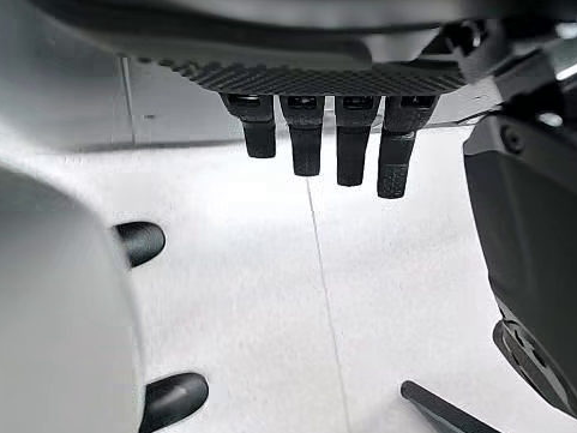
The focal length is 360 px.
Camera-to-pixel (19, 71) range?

About 9.6 inches

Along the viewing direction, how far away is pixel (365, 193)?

About 26.7 inches

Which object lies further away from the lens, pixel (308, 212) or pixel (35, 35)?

Pixel (308, 212)

